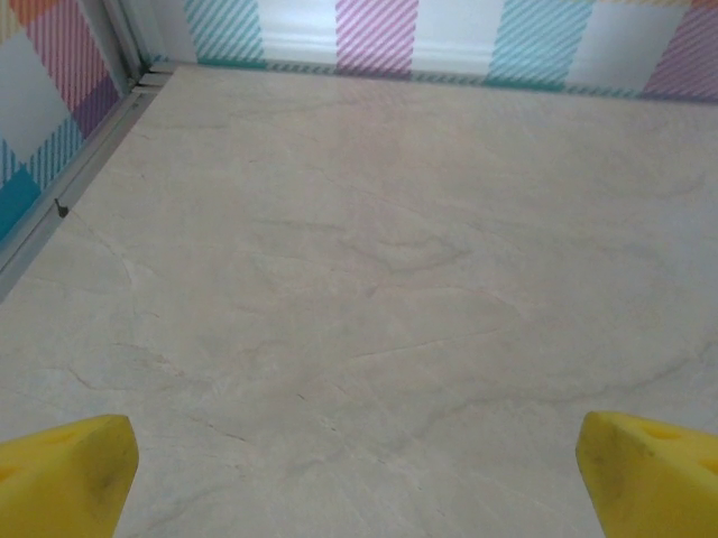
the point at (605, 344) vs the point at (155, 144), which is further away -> the point at (155, 144)
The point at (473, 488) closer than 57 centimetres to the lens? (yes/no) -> yes
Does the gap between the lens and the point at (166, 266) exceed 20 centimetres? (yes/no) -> yes
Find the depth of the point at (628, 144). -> about 41.9 centimetres
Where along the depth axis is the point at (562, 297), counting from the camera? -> about 30.9 centimetres
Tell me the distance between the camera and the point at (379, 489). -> about 23.4 centimetres
